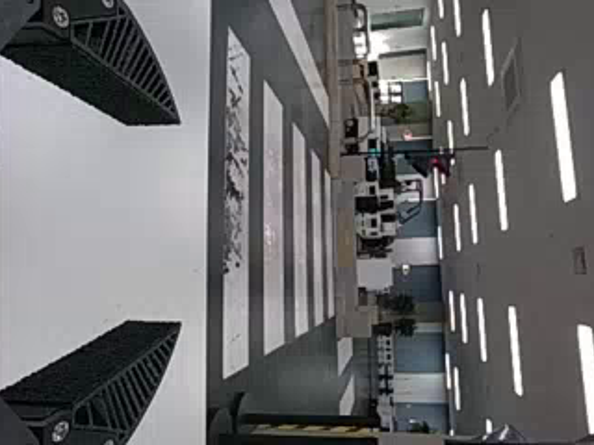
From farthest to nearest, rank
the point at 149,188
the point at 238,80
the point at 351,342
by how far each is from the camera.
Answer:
the point at 351,342 → the point at 238,80 → the point at 149,188

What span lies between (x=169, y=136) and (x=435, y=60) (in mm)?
11620

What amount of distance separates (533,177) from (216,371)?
430.4 centimetres

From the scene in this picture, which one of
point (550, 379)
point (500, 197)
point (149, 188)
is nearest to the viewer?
point (149, 188)

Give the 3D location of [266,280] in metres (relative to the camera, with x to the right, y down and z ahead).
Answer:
(-0.239, 0.466, 3.240)

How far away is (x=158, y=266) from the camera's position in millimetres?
502

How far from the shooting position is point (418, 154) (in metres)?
6.505

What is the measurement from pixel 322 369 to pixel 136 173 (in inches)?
204.04

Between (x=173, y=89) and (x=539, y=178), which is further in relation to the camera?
(x=539, y=178)

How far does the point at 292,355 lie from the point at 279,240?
1.144 meters

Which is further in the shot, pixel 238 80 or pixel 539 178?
pixel 539 178

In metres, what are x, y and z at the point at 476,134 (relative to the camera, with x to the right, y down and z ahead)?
(3.511, -1.730, 7.667)

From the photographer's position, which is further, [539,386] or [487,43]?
[487,43]

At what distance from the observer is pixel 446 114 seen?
10.440 metres

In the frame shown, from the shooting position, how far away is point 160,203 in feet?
1.691

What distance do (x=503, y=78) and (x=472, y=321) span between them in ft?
18.394

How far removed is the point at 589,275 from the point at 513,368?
9.905 ft

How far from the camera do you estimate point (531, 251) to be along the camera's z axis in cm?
483.2

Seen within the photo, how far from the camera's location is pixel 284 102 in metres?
4.055

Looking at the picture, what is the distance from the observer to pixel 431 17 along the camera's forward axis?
10.733m

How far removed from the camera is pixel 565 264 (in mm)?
3885

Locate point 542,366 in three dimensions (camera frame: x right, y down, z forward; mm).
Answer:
(2928, 1717, 4601)

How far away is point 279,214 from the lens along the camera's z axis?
3.674m
